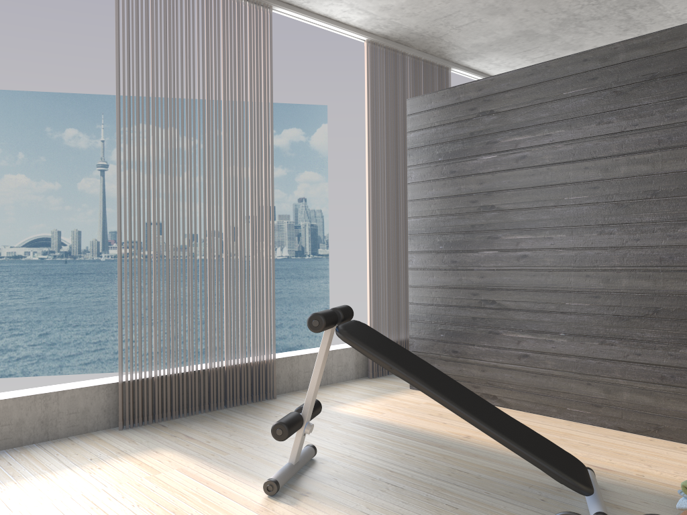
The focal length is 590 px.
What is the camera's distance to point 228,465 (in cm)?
280

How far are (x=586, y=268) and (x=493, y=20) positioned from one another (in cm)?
218

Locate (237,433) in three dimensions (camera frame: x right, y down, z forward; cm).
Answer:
(-59, 98, 331)

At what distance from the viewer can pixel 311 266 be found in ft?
111

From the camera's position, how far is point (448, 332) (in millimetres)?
4131

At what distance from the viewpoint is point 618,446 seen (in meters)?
3.01

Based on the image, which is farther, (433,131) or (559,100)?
(433,131)

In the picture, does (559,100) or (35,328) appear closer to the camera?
(559,100)

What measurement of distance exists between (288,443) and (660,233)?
2.24 m

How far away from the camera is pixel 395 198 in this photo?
5.01 m

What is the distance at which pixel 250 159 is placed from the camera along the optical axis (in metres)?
4.03

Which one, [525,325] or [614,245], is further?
[525,325]

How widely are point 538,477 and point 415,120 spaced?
2.64 meters

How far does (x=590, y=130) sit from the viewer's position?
11.1 feet

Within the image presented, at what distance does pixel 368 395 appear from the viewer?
4.18 m

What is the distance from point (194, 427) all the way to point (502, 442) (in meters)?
1.92

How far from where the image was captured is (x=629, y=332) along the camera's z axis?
10.6 feet

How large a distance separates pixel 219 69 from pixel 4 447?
99.1 inches

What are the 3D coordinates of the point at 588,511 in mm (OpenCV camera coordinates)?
(924, 960, 2243)

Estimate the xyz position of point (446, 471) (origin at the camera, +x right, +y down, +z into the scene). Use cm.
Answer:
(47, 97, 269)

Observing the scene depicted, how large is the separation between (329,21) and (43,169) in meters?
30.6

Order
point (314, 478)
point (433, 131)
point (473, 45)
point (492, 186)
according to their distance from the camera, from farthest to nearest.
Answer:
1. point (473, 45)
2. point (433, 131)
3. point (492, 186)
4. point (314, 478)

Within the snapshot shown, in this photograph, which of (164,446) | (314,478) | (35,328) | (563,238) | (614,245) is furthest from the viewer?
(35,328)
